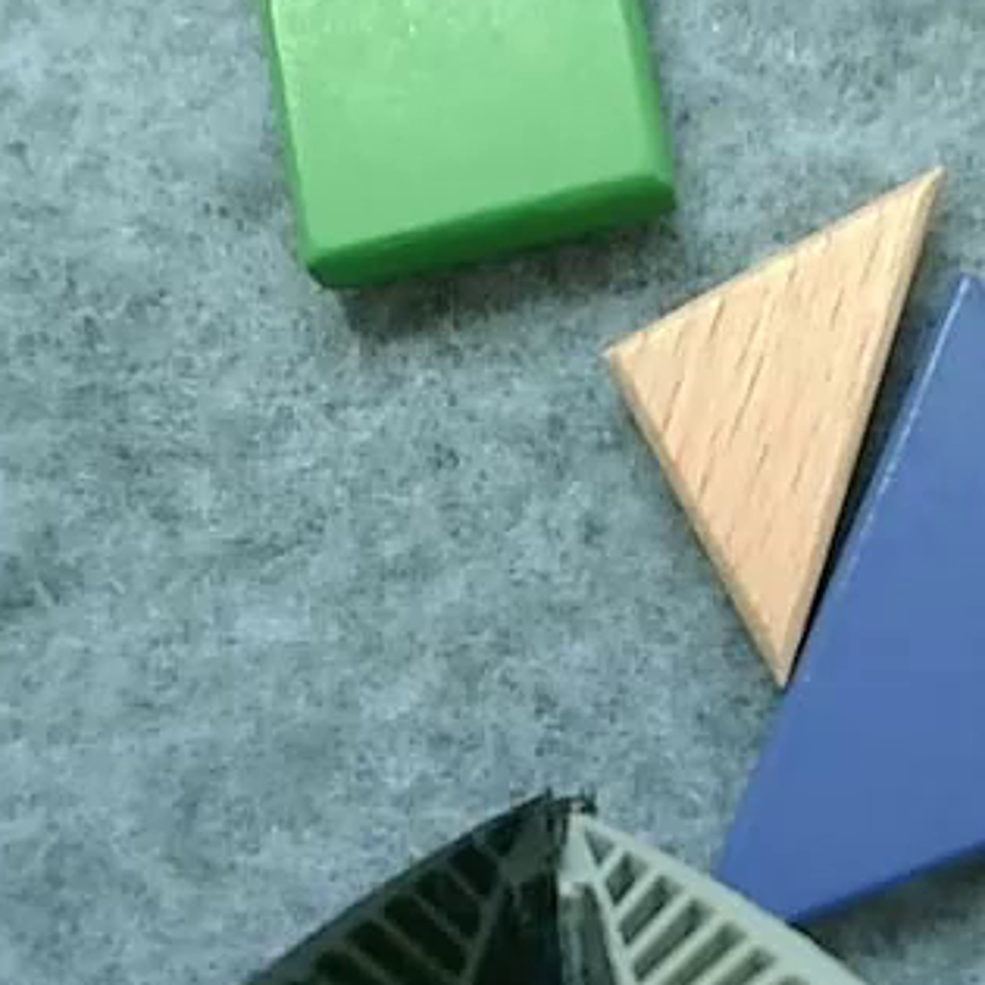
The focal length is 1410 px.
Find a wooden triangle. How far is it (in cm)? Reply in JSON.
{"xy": [752, 383], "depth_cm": 12.4}
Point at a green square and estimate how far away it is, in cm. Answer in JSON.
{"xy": [461, 54], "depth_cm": 12.9}
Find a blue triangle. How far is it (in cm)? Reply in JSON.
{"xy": [974, 695], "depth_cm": 12.0}
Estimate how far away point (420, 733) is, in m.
0.14
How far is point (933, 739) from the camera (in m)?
0.12
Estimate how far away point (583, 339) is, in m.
0.14
